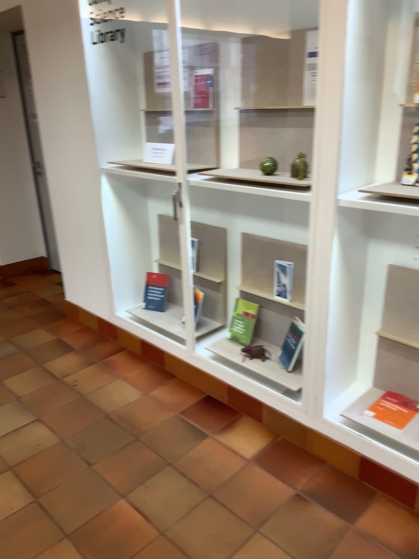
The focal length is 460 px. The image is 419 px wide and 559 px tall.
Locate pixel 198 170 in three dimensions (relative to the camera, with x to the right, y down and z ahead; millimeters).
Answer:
(-51, -528, 2375)

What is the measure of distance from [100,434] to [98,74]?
2002 millimetres

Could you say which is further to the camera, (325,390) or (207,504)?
(325,390)

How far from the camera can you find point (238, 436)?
220cm

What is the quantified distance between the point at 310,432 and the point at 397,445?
367mm

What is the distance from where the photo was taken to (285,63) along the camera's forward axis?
205 cm

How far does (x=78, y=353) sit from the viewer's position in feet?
9.74

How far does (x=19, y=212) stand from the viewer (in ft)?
14.3

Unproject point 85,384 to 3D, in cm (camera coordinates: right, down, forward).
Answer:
(-70, 63, 264)

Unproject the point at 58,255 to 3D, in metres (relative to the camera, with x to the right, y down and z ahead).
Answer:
(-1.06, -0.13, 3.29)

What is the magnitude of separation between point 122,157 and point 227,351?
1.38 m

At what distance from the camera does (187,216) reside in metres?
2.33

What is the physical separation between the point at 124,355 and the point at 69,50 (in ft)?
6.01

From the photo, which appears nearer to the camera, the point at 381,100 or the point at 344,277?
the point at 381,100

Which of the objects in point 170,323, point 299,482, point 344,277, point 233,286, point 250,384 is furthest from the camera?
point 170,323

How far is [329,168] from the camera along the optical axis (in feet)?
5.45

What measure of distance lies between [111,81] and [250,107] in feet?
3.43

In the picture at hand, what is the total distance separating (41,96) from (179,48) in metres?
1.05

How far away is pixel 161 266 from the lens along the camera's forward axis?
3141 mm

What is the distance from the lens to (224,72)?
2334 mm

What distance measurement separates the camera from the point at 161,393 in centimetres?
255

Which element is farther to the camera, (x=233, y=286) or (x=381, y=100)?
(x=233, y=286)

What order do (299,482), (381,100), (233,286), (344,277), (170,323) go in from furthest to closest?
(170,323), (233,286), (344,277), (299,482), (381,100)
